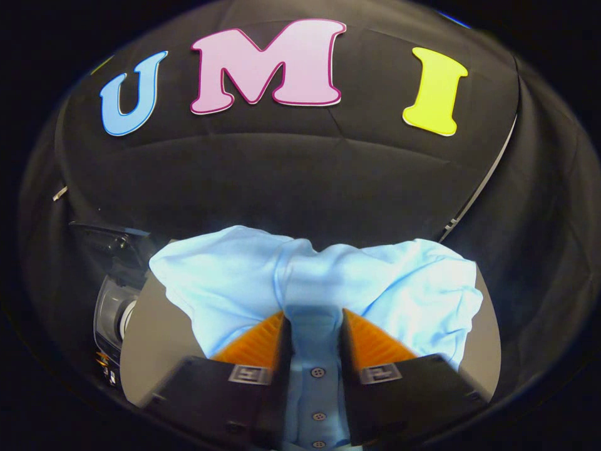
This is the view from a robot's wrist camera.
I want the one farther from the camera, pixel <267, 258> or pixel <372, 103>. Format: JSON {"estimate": "pixel <372, 103>"}
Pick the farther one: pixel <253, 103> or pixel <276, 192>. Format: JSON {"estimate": "pixel <276, 192>"}
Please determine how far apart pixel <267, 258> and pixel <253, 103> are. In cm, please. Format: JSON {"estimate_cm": 41.2}
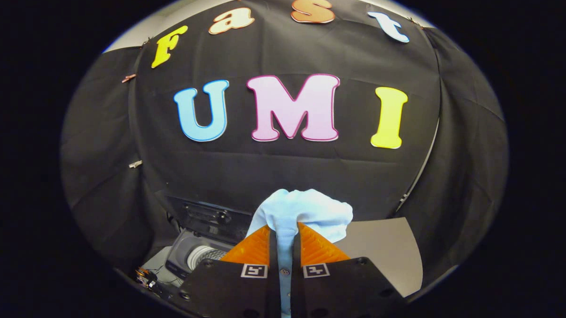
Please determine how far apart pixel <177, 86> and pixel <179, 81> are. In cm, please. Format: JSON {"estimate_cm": 3.2}
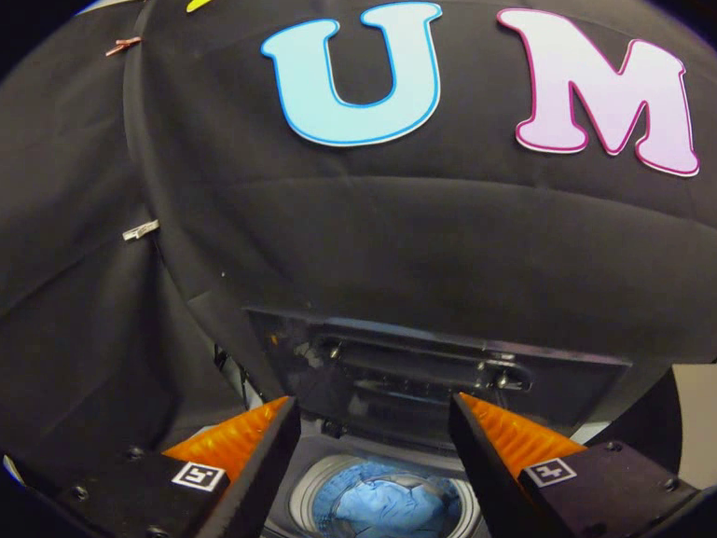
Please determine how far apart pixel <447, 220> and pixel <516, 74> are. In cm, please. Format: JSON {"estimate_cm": 31.3}
